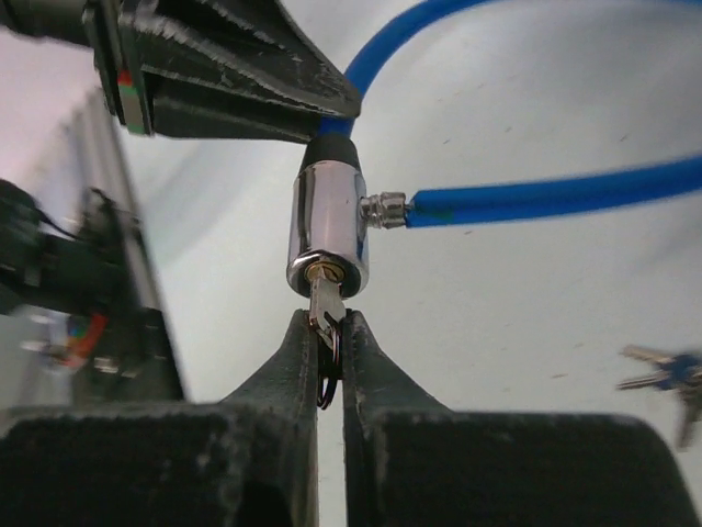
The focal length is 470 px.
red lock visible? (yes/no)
no
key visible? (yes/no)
yes
